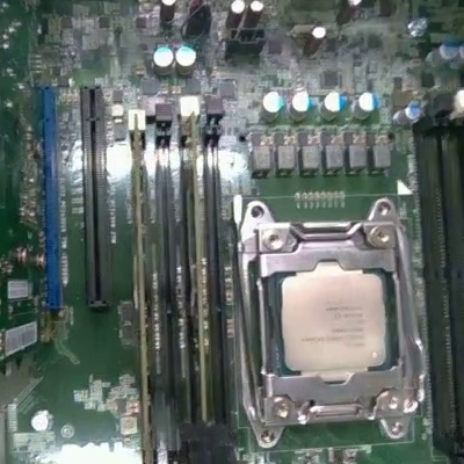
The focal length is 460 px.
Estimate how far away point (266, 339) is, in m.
0.189
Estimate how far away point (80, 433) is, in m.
0.188
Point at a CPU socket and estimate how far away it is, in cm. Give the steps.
Location: (328, 346)
Opposite edges: (323, 221), (332, 421)
Apparent span = √((332 - 323)² + (421 - 221)²) = 200 px
Real span ≈ 8.3 cm
Distance = focal length · real span / apparent span = 460 · 8.3 / 200 = 19.1 cm
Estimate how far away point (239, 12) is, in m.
0.189
